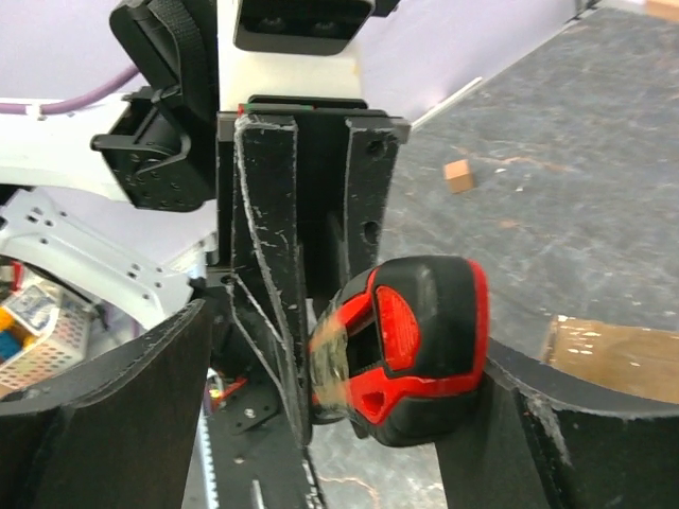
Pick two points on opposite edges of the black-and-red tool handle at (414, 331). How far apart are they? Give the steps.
Real size ≈ 3.8 cm
Opposite edges: (401, 258), (434, 440)
Size in the image = √((434 - 401)² + (440 - 258)²) = 185 px
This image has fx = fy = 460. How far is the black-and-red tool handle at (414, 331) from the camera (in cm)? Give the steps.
Distance = focal length × real size / size in the image = 460 × 3.8 / 185 = 9.4 cm
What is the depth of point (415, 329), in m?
0.085
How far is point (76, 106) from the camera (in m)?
0.318
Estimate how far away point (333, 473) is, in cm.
47.2
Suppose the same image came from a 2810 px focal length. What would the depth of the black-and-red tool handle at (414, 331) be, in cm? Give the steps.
Distance = focal length × real size / size in the image = 2810 × 3.8 / 185 = 57.7 cm
